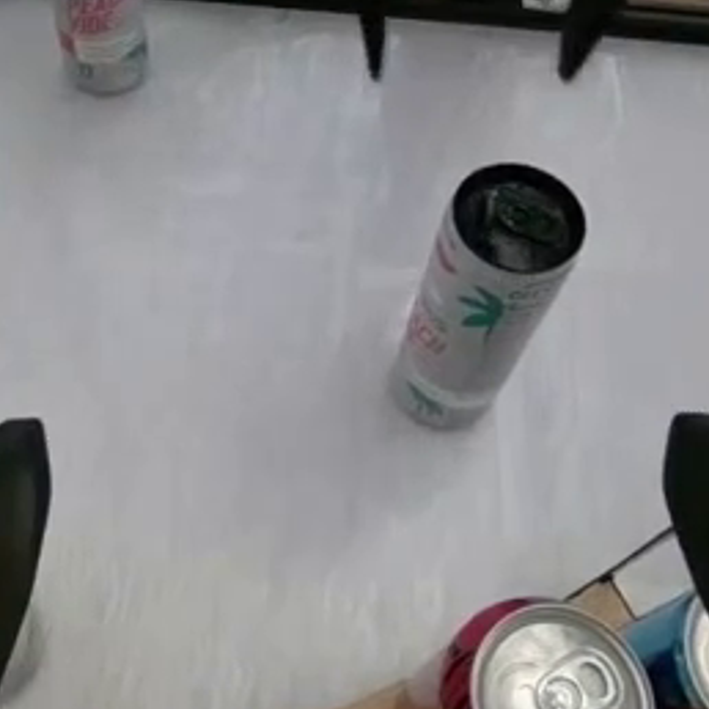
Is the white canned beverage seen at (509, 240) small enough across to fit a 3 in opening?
yes

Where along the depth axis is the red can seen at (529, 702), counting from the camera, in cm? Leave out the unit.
26.2

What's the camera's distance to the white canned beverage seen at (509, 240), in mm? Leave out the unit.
356

